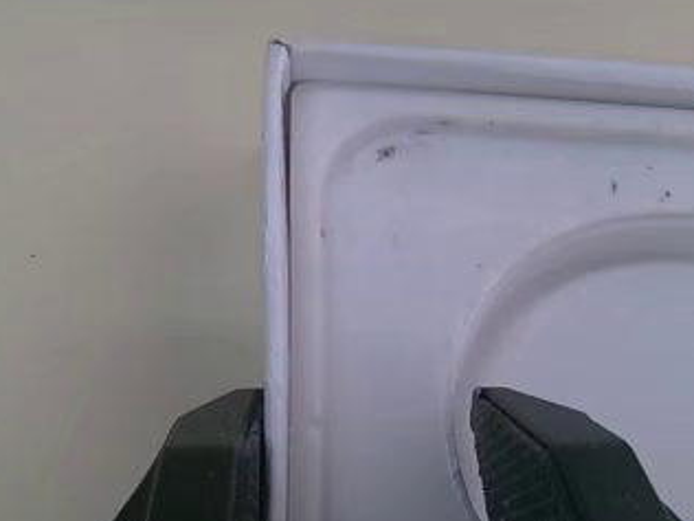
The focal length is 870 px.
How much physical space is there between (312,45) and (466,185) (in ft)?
0.087

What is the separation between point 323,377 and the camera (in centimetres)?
10.1

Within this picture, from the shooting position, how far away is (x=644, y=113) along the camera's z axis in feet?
0.398

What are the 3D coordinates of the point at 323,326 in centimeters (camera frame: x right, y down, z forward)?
(-0.3, 0.8, 10.4)

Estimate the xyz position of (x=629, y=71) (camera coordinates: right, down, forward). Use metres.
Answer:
(0.037, -0.024, 0.119)

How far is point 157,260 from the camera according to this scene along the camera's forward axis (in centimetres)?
11.0

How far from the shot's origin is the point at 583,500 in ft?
0.227

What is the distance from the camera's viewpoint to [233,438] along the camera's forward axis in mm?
77

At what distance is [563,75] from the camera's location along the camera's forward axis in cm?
11.8

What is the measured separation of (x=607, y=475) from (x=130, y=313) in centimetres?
6.1

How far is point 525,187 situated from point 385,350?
0.030 m

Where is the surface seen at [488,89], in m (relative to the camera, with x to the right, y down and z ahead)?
(0.018, -0.022, 0.118)

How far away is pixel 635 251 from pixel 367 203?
3.9 centimetres

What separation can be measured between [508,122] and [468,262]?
2.0cm

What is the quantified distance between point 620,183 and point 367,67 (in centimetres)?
3.7

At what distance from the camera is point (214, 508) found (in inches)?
2.69

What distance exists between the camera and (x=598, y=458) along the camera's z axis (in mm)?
74

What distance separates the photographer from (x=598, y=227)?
4.63 inches
